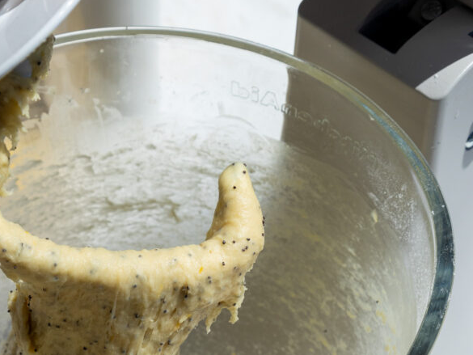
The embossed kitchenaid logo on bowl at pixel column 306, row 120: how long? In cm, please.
6.7 centimeters.
